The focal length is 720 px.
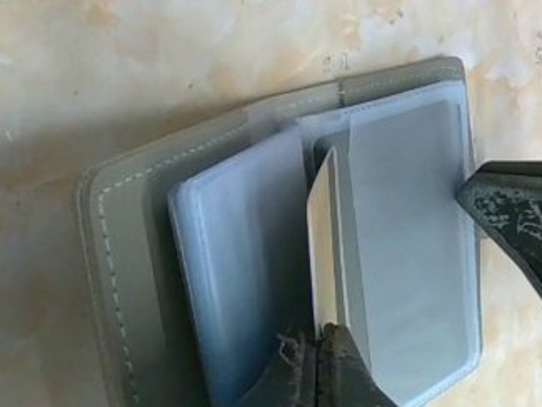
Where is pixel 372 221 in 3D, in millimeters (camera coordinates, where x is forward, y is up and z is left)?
(190, -5, -27)

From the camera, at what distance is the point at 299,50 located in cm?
18.1

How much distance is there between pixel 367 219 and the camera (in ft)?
0.62

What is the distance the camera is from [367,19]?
0.20m

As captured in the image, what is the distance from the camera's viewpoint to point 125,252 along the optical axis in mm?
114

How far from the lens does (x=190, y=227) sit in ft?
0.38

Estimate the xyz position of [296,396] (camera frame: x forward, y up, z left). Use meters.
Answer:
(0.104, -0.028, -0.004)

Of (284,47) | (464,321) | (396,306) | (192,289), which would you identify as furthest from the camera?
(464,321)

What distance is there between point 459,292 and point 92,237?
0.465 ft

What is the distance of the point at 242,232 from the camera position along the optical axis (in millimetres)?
127

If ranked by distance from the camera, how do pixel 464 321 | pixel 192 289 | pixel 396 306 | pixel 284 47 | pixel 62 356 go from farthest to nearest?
pixel 464 321 → pixel 396 306 → pixel 284 47 → pixel 62 356 → pixel 192 289

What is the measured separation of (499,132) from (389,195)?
0.08 m

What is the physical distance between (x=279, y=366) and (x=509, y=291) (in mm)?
176

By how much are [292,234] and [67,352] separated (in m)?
0.05

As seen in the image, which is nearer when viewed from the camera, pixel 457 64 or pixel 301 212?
pixel 301 212

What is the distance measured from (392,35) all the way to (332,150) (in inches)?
2.00

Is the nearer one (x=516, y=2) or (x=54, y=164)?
(x=54, y=164)

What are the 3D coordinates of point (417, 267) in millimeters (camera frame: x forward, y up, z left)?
(205, -19, -43)

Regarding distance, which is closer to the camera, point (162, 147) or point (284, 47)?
point (162, 147)

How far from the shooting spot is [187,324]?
4.87 inches

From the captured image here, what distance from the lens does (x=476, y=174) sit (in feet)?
0.68

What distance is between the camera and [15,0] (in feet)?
0.43

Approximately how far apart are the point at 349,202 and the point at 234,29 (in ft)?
0.17
